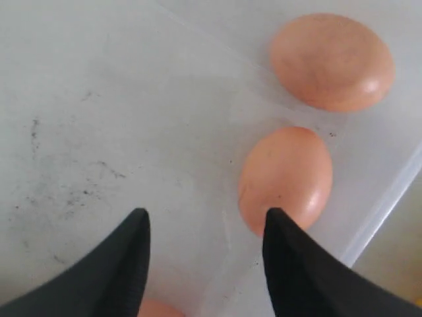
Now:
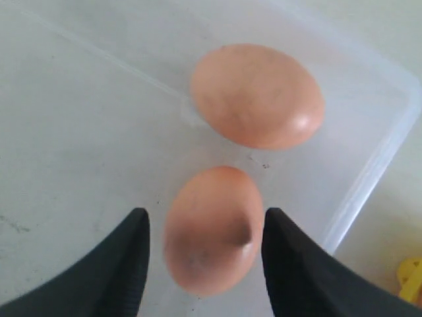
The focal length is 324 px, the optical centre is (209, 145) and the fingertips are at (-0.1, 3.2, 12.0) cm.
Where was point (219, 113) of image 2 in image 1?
[296, 72]
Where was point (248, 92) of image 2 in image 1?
[325, 52]
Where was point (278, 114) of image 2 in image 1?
[351, 74]
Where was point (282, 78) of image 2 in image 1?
[356, 42]
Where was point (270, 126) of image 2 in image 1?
[342, 86]
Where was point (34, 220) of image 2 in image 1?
[129, 169]
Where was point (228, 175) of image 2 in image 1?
[299, 135]
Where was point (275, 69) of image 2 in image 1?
[350, 34]
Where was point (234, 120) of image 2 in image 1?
[309, 79]
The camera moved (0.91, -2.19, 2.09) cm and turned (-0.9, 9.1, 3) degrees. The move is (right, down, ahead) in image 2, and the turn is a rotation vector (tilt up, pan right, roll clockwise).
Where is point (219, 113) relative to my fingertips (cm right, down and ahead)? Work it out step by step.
Same point in image 1: (296, 72)
Lens distortion: small
Corrected for the turn = (296, 72) rotated by (0.9, -9.1, -3) degrees = (239, 66)
Disparity in y = 66 - 113 = -47 px
Pixels from centre = 66 - 145 = -79 px
Depth = (focal length * move down - pixels from centre * move ahead) / disparity = (324 * (-2.19) - (-79) * 2.09) / (-47) = (-709.56 - (-165.11)) / (-47) = -544.45 / (-47) = 11.6 cm
Right of the camera = (x - centre x) * depth / focal length = (219 - 209) * 11.6 / 324 = 0.4 cm
Down from the camera = (y - centre y) * depth / focal length = (113 - 145) * 11.6 / 324 = -1.1 cm
Offset = (right, down, depth) - fingertips = (0.4, -1.1, 11.6) - (-0.1, 3.2, 12.0) = (0.5, -4.3, -0.4) cm
Between the fingers? no
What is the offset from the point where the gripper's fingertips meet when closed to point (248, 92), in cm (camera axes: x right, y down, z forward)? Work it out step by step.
Same point in image 1: (325, 52)
Lens distortion: small
Corrected for the turn = (325, 52) rotated by (0.9, -9.1, -3) degrees = (265, 46)
Disparity in y = 46 - 92 = -46 px
Pixels from centre = 46 - 145 = -99 px
Depth = (focal length * move down - pixels from centre * move ahead) / disparity = (324 * (-2.19) - (-99) * 2.09) / (-46) = (-709.56 - (-206.91)) / (-46) = -502.65 / (-46) = 10.9 cm
Right of the camera = (x - centre x) * depth / focal length = (248 - 209) * 10.9 / 324 = 1.3 cm
Down from the camera = (y - centre y) * depth / focal length = (92 - 145) * 10.9 / 324 = -1.8 cm
Offset = (right, down, depth) - fingertips = (1.3, -1.8, 10.9) - (-0.1, 3.2, 12.0) = (1.4, -5.0, -1.1) cm
Between the fingers? no
